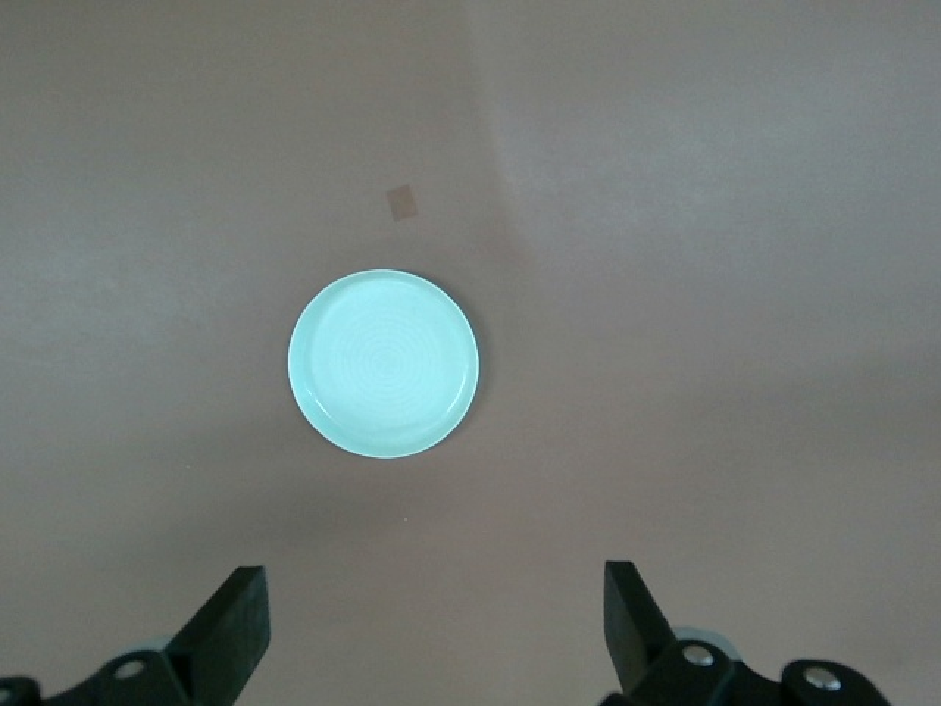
L/R of the round mint-green plate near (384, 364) w.r.t. gripper: left
forward gap from the jaw tips along the gripper's axis to the round mint-green plate (m): 0.40
